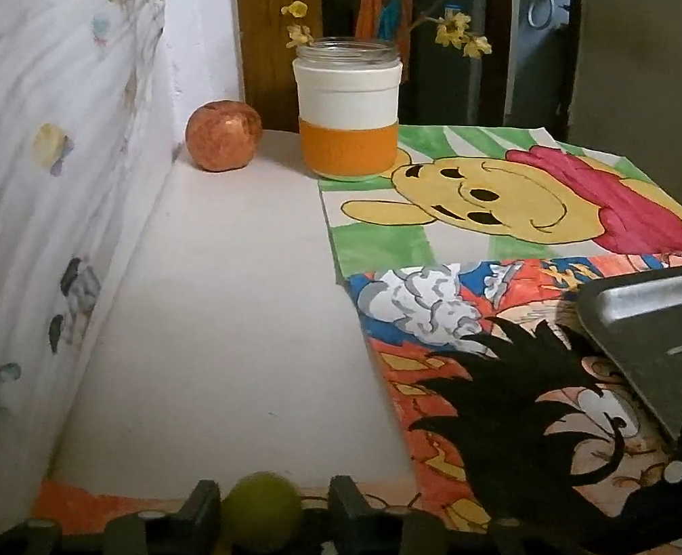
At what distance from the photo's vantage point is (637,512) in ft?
0.362

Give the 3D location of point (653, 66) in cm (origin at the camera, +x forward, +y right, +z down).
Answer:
(105.9, 83.6, -59.4)

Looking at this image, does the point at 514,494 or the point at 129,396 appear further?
the point at 129,396

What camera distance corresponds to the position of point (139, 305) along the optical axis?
9.85 inches

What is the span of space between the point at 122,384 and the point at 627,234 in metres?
0.377

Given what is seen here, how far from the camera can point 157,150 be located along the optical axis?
37.4 centimetres

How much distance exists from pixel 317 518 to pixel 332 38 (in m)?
0.365

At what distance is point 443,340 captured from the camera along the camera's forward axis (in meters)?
0.239

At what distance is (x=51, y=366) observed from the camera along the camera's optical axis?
13.2 centimetres

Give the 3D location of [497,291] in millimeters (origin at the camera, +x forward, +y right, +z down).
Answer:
(271, 87, 5)

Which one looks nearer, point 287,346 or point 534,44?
point 287,346

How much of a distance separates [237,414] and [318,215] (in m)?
0.186

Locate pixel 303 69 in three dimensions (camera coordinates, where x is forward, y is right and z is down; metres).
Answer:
(0.356, -0.024, -0.158)

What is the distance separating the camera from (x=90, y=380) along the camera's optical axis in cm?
20.0

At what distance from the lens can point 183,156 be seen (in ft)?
1.423

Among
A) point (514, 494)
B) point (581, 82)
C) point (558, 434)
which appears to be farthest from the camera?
point (581, 82)

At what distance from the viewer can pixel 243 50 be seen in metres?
0.431

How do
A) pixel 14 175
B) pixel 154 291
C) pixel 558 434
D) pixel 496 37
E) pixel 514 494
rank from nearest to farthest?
pixel 14 175
pixel 514 494
pixel 558 434
pixel 154 291
pixel 496 37

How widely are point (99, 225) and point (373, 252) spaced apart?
6.75 inches

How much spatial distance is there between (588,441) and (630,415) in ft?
0.107

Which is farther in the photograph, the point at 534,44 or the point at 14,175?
the point at 534,44

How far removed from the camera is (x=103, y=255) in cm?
16.9

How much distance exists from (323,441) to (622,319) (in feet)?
0.616
